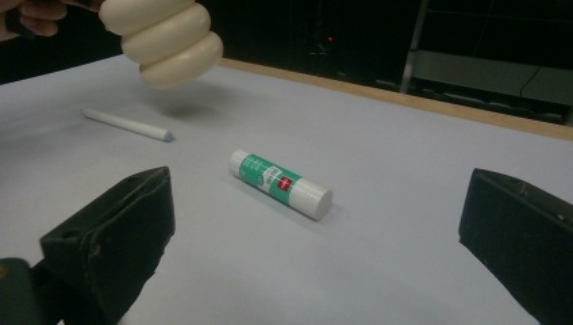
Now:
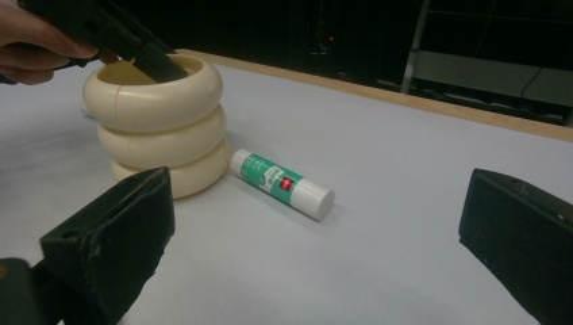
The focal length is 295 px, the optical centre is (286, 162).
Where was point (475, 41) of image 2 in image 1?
[473, 40]
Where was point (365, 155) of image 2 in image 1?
[363, 154]
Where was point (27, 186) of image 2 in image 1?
[26, 187]
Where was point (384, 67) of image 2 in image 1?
[383, 66]
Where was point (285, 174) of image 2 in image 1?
[284, 174]
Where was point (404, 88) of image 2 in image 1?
[403, 88]
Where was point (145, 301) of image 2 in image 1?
[144, 301]
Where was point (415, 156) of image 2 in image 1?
[413, 155]
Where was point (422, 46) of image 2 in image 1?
[421, 46]
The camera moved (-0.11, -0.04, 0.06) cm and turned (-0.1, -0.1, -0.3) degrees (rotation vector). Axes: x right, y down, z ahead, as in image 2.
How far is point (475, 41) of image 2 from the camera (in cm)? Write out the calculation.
Same point in image 1: (473, 40)
Lens distortion: small
With the camera's turn undone = (473, 40) rotated by (0.1, 0.1, 0.3) degrees = (474, 40)
Parallax in x = 474 - 475 = -1 px, too small to triangulate
Depth by eye ≈ 150.7 cm
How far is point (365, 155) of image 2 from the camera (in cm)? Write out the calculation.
Same point in image 1: (363, 154)
Lens distortion: small
With the camera's turn undone = (363, 154) rotated by (0.1, 0.1, 0.3) degrees = (364, 154)
Parallax in x = 364 - 365 = -1 px, too small to triangulate
Depth by eye ≈ 30.7 cm
